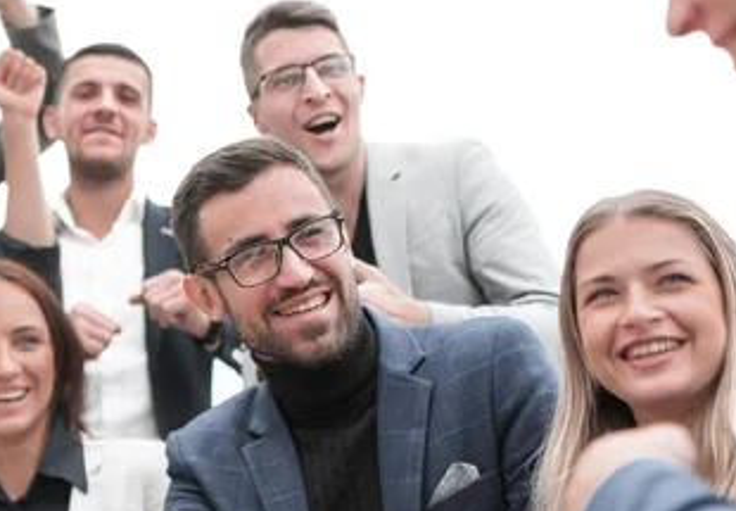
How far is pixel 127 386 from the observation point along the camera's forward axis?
2962 mm

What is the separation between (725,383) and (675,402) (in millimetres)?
64

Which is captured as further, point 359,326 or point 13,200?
point 13,200

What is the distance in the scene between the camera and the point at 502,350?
208 cm

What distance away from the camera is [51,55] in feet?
11.0

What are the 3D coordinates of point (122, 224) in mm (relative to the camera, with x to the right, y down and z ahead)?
(-477, -60, 3125)

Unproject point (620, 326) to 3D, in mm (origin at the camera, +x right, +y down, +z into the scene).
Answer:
(308, 87, 2013)

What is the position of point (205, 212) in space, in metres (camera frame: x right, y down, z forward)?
(-0.22, -0.06, 2.14)

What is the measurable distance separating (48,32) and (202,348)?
2.77 feet

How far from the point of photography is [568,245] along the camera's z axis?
215 centimetres

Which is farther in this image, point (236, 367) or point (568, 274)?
point (236, 367)

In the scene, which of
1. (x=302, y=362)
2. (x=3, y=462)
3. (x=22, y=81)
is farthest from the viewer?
(x=22, y=81)

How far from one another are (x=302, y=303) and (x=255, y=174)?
0.19 m

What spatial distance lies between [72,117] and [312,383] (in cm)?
128

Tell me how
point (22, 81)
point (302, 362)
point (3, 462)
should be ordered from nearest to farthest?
point (302, 362)
point (3, 462)
point (22, 81)

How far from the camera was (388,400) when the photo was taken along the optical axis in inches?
79.3

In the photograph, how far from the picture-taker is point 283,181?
6.96 feet

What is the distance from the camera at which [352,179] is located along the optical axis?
2878 mm

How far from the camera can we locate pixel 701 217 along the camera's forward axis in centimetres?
209

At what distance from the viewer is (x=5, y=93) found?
3097 millimetres

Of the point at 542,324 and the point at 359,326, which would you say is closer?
the point at 359,326

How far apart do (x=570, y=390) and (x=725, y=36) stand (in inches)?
50.3

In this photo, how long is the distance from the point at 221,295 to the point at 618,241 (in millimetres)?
519
